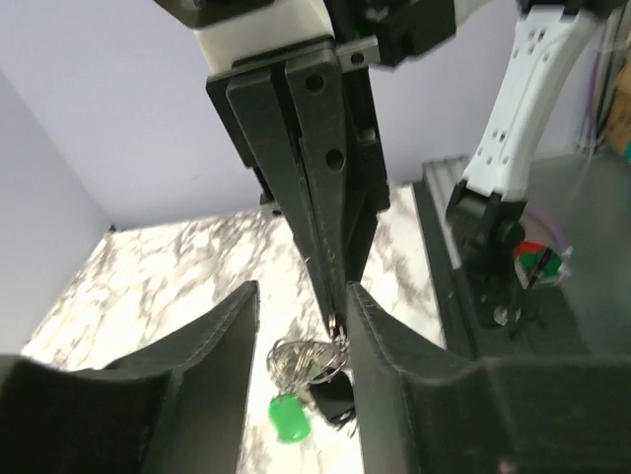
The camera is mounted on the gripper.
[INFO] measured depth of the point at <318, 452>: 0.43 m
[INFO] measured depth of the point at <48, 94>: 0.73 m
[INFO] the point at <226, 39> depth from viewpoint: 0.16 m
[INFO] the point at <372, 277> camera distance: 0.61 m
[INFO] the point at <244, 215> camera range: 0.82 m
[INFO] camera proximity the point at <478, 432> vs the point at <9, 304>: The point at <478, 432>
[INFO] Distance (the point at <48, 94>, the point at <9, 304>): 0.40 m
